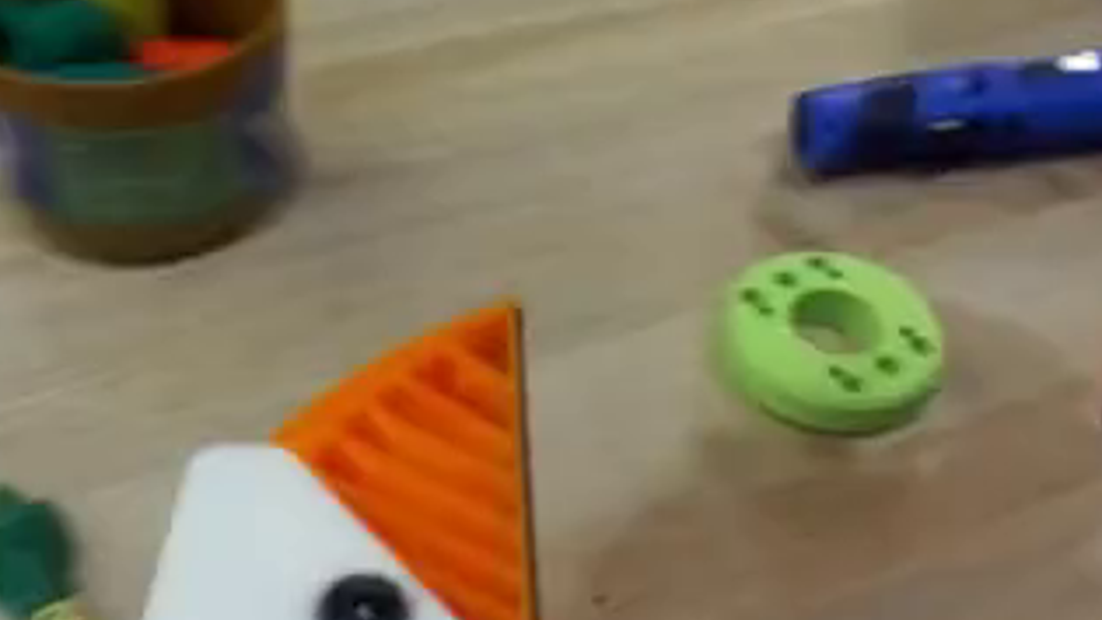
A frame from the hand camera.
Estimate depth: the blue screwdriver.
Answer: 60.4 cm
I need the width of the lime-green disc.
Answer: 8.8 cm
What is the depth value of the lime-green disc?
Answer: 52.9 cm
